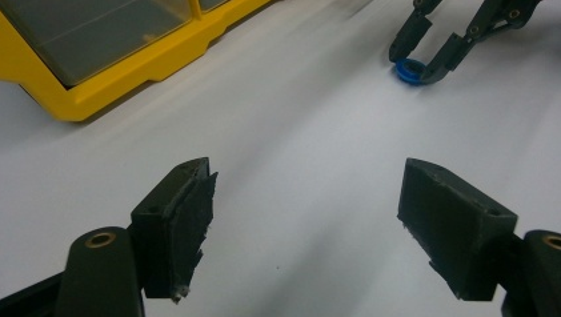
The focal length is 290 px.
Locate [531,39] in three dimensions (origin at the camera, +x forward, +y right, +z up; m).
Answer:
(0.278, 0.243, 0.116)

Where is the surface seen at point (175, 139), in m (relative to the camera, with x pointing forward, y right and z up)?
(0.215, -0.079, 0.014)

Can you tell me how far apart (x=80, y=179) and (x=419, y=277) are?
0.224 metres

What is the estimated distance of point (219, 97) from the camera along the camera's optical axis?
0.779 ft

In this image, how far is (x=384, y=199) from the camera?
0.613ft

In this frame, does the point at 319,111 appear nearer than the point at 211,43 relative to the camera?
Yes

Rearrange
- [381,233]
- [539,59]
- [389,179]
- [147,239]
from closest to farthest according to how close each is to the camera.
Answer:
[147,239]
[381,233]
[389,179]
[539,59]

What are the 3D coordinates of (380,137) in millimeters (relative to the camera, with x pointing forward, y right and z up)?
(214, 74, 15)

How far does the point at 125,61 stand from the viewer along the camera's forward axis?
22.2 cm

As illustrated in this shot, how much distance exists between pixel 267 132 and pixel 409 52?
14.3 centimetres

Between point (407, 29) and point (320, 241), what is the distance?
18.8 cm

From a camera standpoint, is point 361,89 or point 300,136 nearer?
point 300,136

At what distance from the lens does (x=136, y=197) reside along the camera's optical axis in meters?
0.189

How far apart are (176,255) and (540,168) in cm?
24.3

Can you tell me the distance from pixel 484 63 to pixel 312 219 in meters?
0.220

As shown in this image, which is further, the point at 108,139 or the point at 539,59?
the point at 539,59

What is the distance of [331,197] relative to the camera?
0.615 ft

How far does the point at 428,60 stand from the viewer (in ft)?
0.855

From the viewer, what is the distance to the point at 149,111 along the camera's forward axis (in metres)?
0.230

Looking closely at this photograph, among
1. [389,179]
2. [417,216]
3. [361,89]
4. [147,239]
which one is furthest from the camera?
[361,89]

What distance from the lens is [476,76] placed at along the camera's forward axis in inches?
9.81

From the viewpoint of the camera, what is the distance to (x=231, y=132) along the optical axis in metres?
0.218

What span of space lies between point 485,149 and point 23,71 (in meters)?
0.306
